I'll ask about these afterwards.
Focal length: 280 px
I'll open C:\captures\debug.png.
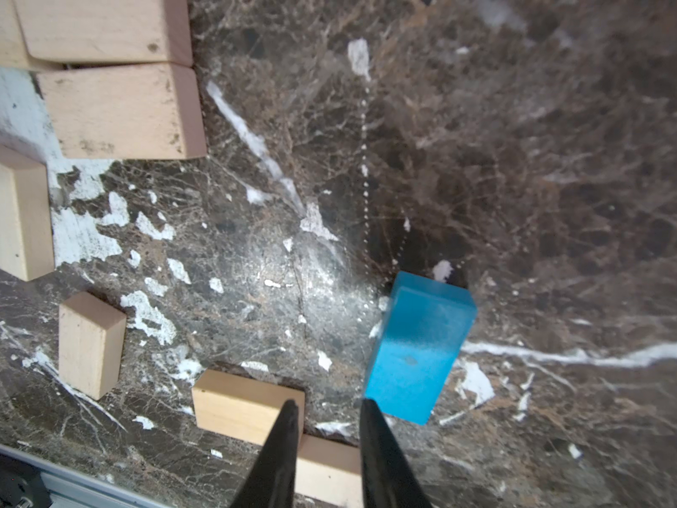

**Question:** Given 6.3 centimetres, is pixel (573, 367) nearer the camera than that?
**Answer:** No

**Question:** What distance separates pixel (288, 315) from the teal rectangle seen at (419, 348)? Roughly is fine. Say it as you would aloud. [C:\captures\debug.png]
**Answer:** Six centimetres

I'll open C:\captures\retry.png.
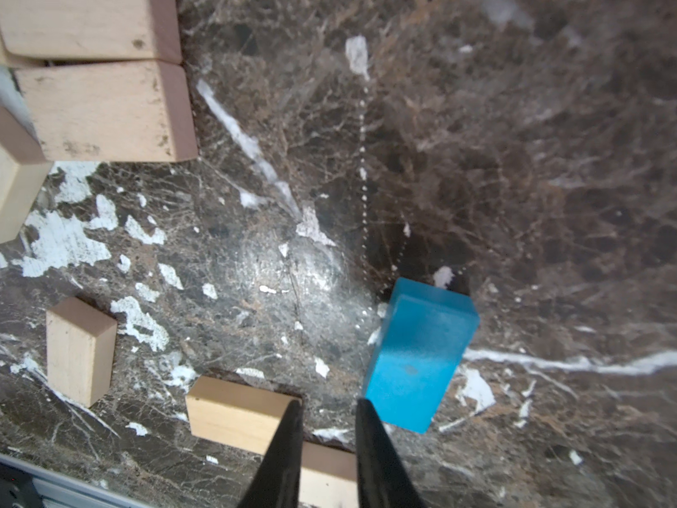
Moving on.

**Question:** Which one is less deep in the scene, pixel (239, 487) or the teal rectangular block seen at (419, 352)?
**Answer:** The teal rectangular block seen at (419, 352)

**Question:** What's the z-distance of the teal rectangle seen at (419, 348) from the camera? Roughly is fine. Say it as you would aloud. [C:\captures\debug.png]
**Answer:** Twelve centimetres

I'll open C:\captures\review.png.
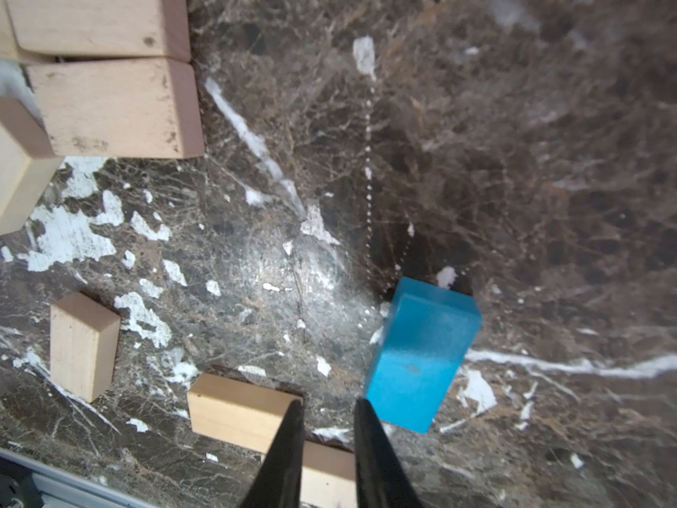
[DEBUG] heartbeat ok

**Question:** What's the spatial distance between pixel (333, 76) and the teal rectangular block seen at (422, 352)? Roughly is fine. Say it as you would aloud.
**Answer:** Ten centimetres

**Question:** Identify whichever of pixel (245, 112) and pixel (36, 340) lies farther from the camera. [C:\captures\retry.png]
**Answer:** Pixel (36, 340)

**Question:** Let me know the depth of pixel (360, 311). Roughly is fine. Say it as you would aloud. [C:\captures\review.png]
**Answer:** Thirteen centimetres

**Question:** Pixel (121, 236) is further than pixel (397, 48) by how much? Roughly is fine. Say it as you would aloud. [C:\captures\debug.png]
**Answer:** Five centimetres

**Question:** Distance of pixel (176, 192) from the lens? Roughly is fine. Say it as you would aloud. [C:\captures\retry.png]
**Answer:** Twelve centimetres

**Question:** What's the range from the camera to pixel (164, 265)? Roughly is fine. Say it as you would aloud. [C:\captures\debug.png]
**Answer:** Fourteen centimetres

